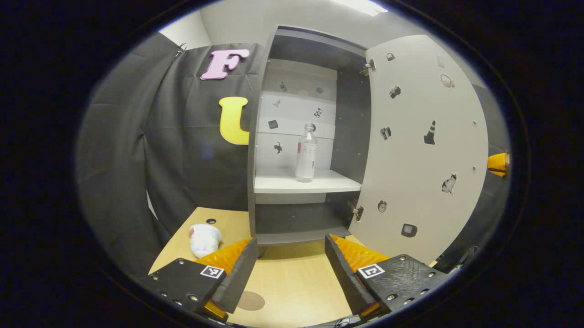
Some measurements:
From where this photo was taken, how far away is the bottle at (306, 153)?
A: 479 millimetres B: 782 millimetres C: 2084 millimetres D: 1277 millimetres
A
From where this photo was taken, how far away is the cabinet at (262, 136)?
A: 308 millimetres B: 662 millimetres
B
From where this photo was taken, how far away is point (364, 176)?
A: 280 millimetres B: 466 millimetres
B
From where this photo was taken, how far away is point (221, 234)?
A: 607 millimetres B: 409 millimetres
A
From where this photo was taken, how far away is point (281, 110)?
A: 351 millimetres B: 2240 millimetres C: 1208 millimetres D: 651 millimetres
D
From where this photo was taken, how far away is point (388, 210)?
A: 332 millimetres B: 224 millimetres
A
